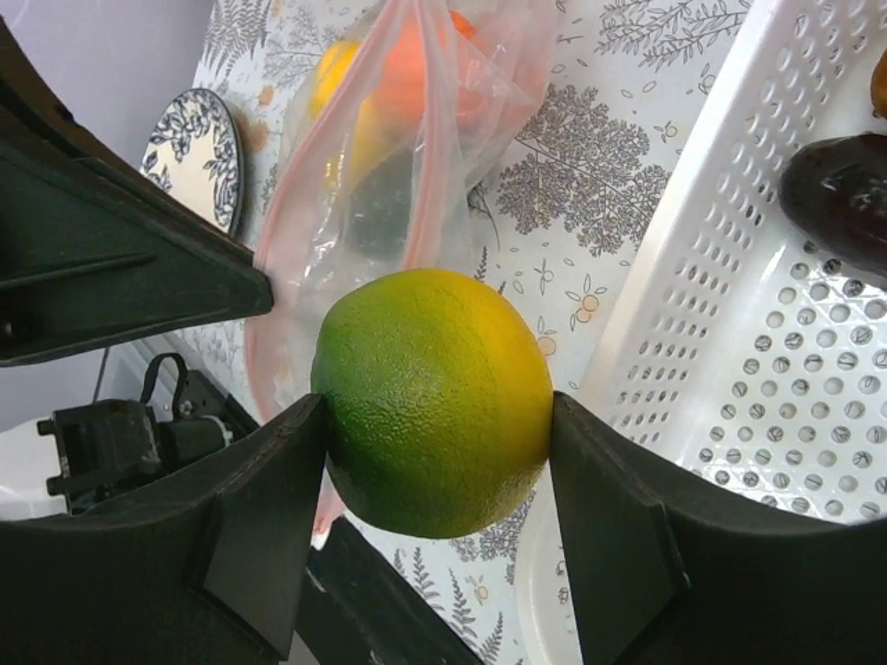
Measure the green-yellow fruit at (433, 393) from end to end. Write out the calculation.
True span ≈ 6.6 cm
Edges: (408, 270), (462, 535)
Span in the image = √((462 - 408)² + (535 - 270)²) = 270 px
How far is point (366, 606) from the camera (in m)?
0.407
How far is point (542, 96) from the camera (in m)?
0.323
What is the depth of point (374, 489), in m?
0.127
